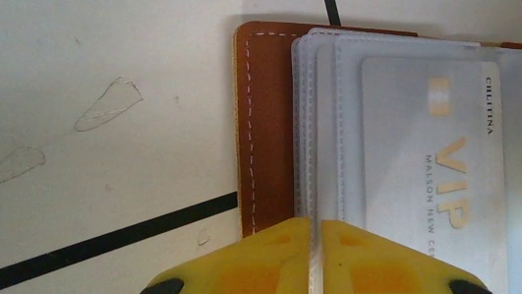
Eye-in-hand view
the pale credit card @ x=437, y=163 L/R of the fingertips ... right
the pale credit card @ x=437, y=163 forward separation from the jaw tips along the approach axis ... 0.8 in
